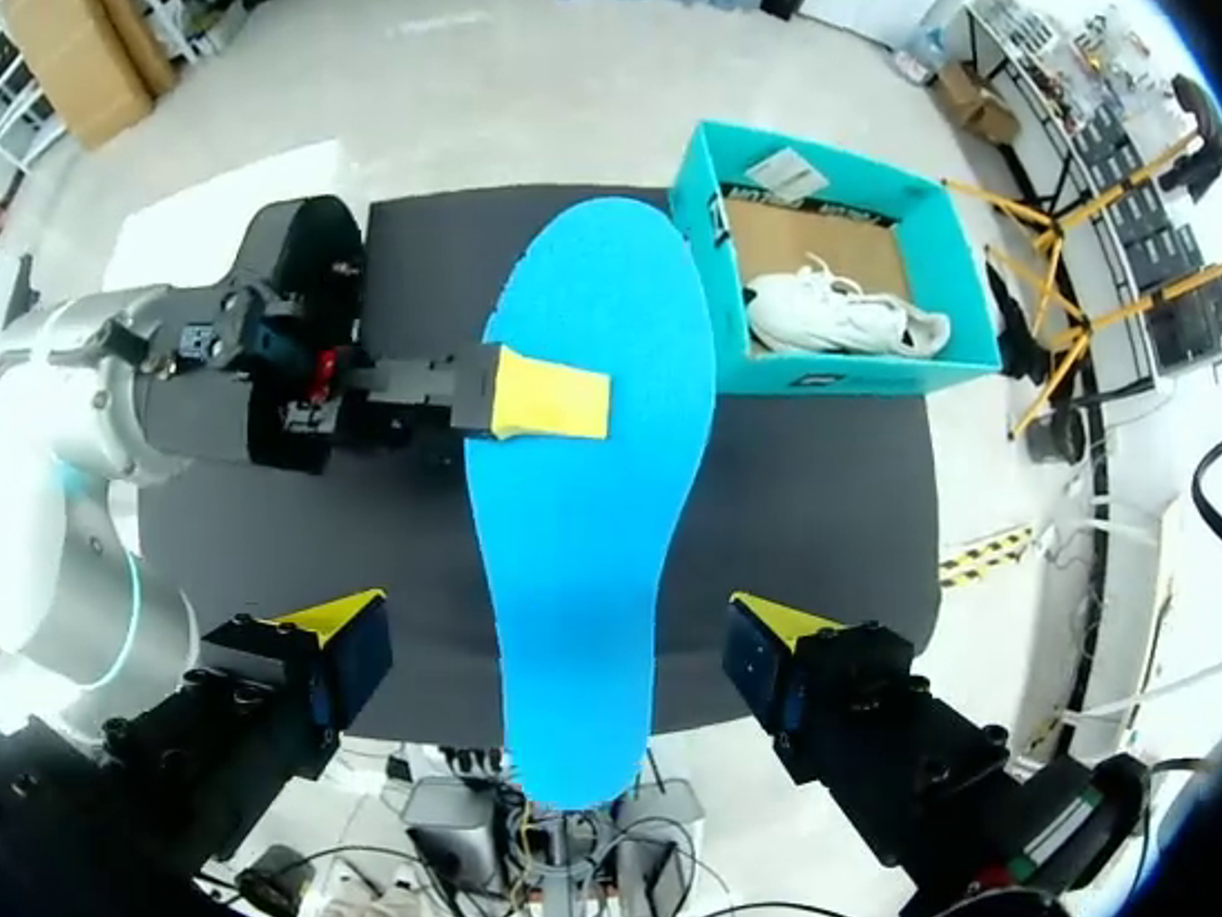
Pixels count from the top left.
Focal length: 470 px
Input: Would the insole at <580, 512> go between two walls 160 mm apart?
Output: Yes
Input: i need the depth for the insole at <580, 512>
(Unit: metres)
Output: 0.159 m, roughly.
